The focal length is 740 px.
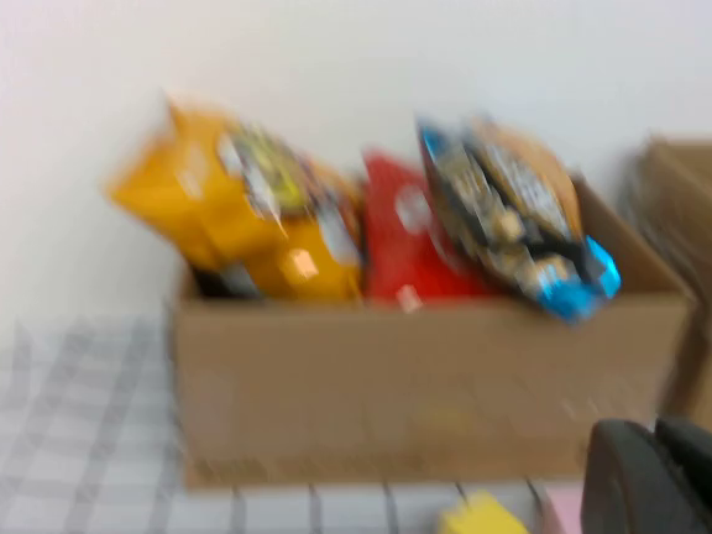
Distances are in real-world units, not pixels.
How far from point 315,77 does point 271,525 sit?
0.331 m

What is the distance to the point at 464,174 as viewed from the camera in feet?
1.572

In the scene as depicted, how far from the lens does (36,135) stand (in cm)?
57.9

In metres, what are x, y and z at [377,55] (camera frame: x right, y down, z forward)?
(0.017, -0.163, 0.579)

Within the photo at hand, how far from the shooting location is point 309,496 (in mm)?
481

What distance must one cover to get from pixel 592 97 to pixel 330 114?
0.703ft

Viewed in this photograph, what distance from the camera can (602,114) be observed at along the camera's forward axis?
624 millimetres

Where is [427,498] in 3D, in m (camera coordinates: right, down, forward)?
(0.046, 0.151, 0.485)

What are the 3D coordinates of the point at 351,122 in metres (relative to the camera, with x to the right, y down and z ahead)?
(-0.003, -0.115, 0.600)

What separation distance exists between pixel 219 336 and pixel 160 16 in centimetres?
26.8

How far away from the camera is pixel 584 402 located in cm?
46.9

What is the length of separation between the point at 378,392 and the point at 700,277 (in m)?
0.254

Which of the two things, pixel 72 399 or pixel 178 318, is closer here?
pixel 178 318

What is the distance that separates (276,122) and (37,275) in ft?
0.782

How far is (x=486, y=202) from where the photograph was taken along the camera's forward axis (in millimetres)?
460

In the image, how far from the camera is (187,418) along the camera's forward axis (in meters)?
0.445

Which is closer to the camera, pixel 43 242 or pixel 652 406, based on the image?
pixel 652 406

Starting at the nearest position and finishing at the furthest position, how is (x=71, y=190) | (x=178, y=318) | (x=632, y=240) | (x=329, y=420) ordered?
(x=178, y=318), (x=329, y=420), (x=632, y=240), (x=71, y=190)

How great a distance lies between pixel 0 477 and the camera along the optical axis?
0.478m

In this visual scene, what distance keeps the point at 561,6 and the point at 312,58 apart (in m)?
0.195

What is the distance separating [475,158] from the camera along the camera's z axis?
482 millimetres

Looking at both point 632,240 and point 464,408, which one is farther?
point 632,240

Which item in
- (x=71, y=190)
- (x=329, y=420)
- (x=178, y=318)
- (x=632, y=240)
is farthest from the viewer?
(x=71, y=190)
